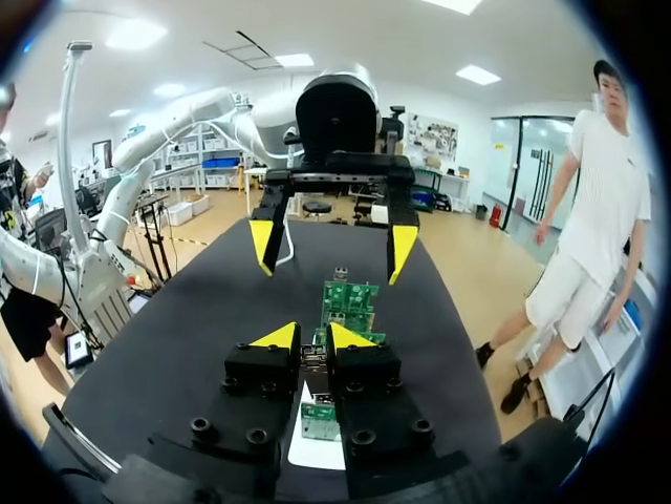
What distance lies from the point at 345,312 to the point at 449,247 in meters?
2.64

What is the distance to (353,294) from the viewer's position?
264mm

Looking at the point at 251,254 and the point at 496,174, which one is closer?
the point at 251,254

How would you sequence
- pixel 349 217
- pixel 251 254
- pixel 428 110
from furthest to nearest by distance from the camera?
pixel 428 110, pixel 349 217, pixel 251 254

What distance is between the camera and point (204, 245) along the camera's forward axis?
2196 mm

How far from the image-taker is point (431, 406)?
0.22 meters

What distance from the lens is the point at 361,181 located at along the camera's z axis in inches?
7.49

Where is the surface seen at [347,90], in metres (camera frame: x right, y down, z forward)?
(0.020, -0.117, 0.139)

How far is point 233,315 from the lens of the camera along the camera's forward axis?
38.1 centimetres

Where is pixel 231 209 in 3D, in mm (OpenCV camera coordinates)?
(-1421, -559, 3274)

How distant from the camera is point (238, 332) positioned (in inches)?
13.65

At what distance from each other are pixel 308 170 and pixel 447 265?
2275 millimetres

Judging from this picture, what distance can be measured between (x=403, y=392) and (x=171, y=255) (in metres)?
2.50

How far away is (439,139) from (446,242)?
8.277ft

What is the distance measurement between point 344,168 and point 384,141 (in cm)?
256.7

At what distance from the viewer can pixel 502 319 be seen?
1276mm

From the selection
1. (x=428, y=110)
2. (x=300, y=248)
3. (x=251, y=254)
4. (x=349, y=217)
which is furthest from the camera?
(x=428, y=110)

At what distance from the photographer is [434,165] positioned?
3.86 meters

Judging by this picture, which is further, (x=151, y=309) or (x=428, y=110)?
(x=428, y=110)

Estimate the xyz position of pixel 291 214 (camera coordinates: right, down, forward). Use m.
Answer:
(-0.396, -0.407, 2.968)

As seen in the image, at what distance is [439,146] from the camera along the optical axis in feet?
12.26

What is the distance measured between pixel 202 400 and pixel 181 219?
3.15 meters

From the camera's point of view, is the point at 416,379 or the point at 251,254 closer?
the point at 416,379
